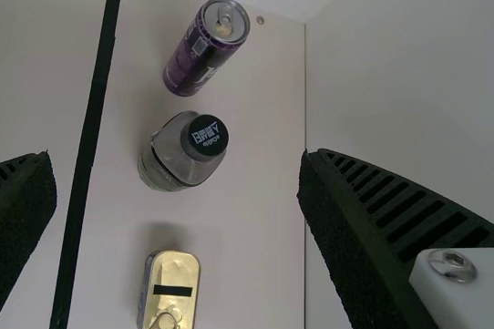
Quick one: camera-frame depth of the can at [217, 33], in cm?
Around 36 cm.
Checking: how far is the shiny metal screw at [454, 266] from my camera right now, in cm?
Roughly 6 cm.
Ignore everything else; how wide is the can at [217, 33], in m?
Just about 0.05 m.
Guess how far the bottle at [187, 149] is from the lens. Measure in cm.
It's roughly 31 cm from the lens.
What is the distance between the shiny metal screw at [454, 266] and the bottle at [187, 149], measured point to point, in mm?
It's about 259 mm.
